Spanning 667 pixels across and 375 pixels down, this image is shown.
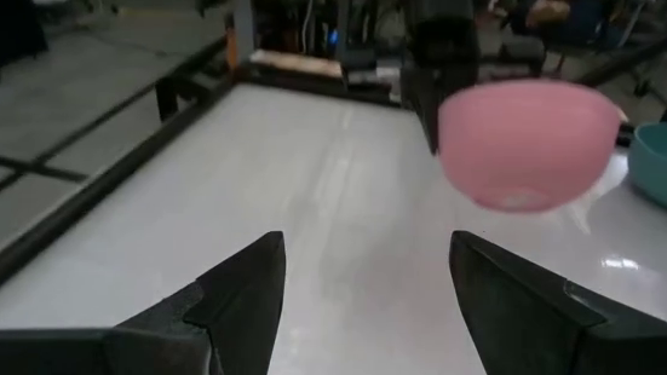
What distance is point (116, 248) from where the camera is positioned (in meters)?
0.39

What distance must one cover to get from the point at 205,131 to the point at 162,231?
216 millimetres

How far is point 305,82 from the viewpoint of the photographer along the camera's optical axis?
73.2 cm

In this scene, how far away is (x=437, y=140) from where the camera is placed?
35.9 centimetres

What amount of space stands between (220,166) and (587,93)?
408mm

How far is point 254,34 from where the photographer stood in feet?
7.20

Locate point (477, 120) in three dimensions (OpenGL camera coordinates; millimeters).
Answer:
(111, 52, -302)

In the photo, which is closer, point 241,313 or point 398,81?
point 241,313

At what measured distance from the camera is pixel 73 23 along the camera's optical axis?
11.852ft

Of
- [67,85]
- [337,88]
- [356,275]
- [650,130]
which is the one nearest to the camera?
[356,275]

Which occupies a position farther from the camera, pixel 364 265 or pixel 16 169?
pixel 16 169

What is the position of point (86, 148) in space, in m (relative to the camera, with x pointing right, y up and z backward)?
(-1.269, 0.202, -1.987)

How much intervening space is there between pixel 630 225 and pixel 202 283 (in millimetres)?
554

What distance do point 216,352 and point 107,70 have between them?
331.9cm

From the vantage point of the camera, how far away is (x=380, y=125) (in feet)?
2.09

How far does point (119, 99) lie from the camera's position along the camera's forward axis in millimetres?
2459

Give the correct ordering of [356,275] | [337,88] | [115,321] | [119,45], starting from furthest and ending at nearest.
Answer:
1. [119,45]
2. [337,88]
3. [356,275]
4. [115,321]

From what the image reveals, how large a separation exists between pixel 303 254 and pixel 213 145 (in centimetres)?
24.3

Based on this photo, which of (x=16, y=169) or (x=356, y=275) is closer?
(x=356, y=275)

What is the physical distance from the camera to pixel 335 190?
491mm

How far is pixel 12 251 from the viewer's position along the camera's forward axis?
1.179 feet

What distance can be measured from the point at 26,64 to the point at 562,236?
353.6cm

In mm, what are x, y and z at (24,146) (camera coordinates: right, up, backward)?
(-1565, 205, -1952)
